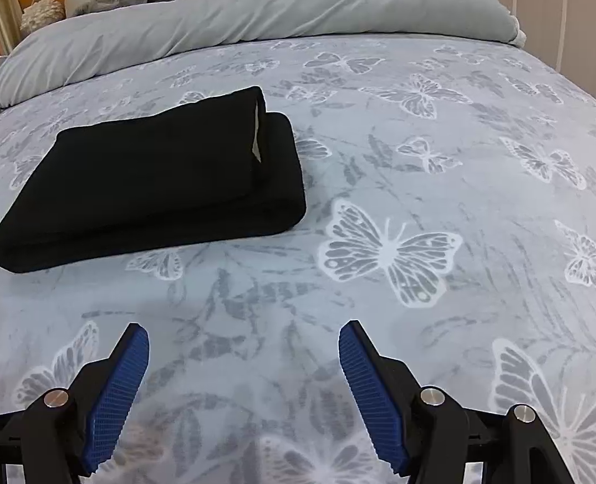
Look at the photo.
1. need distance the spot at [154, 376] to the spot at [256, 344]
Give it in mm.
The Euclidean distance from the spot at [154, 376] to the spot at [256, 344] measures 70 millimeters.
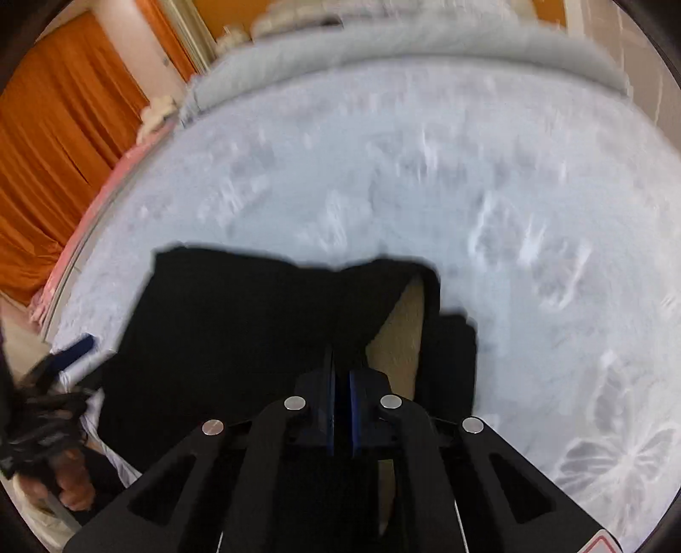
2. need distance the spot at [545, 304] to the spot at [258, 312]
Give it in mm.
The Euclidean distance from the spot at [545, 304] to the spot at [258, 312] measures 212 millimeters.
